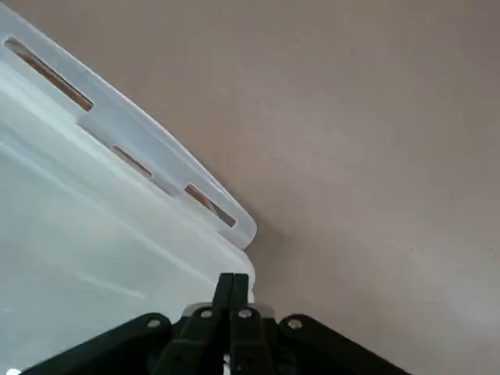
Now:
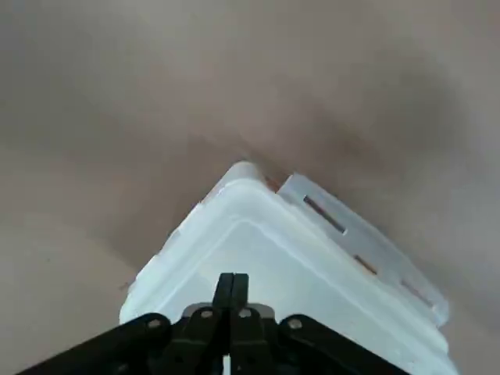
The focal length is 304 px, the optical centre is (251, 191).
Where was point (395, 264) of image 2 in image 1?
[177, 165]
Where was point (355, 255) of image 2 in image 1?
[112, 147]
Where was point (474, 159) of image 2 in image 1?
[312, 79]
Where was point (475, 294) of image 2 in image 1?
[318, 233]
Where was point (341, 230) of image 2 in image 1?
[85, 107]
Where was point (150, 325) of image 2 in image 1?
on the gripper
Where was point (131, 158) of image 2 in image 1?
out of view
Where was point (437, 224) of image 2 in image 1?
[277, 154]
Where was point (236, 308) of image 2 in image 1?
on the gripper
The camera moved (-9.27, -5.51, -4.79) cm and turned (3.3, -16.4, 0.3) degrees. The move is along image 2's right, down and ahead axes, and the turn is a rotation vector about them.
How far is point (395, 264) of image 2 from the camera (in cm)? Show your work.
Same point in image 1: (177, 165)
Lens distortion: small
Corrected for the turn = (177, 165) rotated by (-3.3, 16.4, -0.3) degrees = (265, 183)
Disparity in x = 265 − 395 = -130 px
Pixels from centre = 265 − 251 = 14 px
Depth = (focal length × move right − pixels from centre × move ahead) / disparity = (304 × (-9.27) − 14 × (-4.79)) / (-130) = (-2818.08 − (-67.06)) / (-130) = -2751.02 / (-130) = 21.2 cm
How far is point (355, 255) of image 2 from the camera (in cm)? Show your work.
Same point in image 1: (112, 147)
Lens distortion: small
Corrected for the turn = (112, 147) rotated by (-3.3, 16.4, -0.3) degrees = (208, 168)
Disparity in x = 208 − 355 = -147 px
Pixels from centre = 208 − 251 = -43 px
Depth = (focal length × move right − pixels from centre × move ahead) / disparity = (304 × (-9.27) − (-43) × (-4.79)) / (-147) = (-2818.08 − 205.97) / (-147) = -3024.05 / (-147) = 20.6 cm
